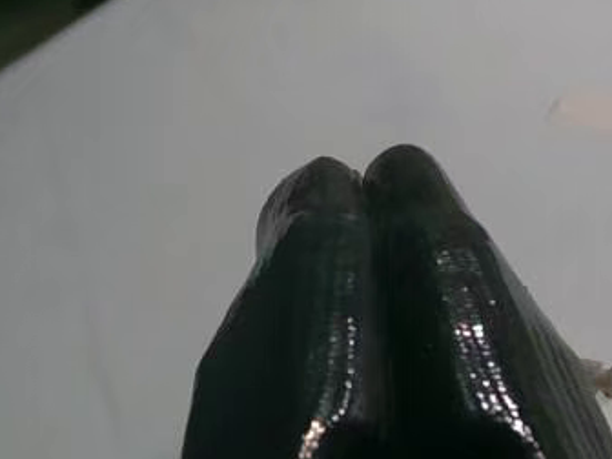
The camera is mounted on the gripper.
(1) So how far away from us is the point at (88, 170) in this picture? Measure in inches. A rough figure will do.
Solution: 14
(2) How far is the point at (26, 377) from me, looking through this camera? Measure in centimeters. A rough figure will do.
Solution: 25
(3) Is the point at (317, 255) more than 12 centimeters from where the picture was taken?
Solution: nope
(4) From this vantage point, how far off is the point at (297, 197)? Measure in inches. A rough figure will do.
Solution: 3
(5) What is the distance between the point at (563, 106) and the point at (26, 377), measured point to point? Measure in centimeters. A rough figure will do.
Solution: 28
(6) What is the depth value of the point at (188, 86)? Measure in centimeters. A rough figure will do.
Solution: 43
